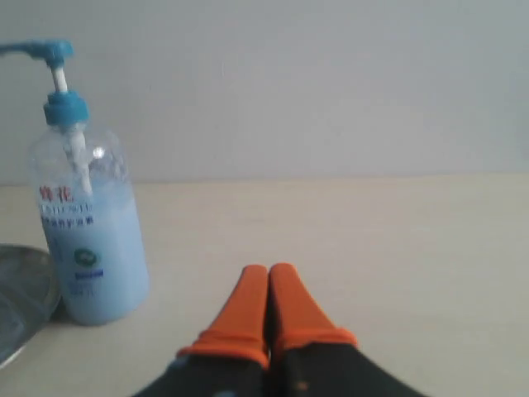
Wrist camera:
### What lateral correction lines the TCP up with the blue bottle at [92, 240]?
Left by 15.5 cm

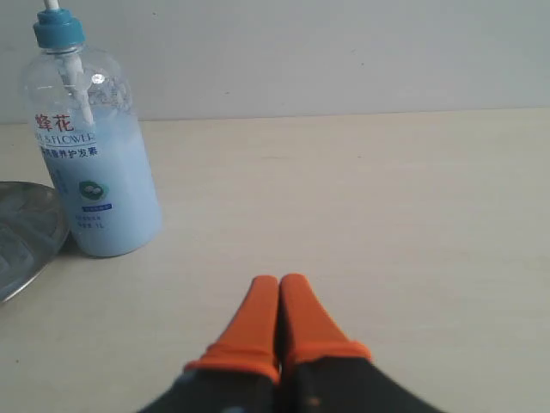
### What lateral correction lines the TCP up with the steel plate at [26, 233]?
Left by 25.7 cm

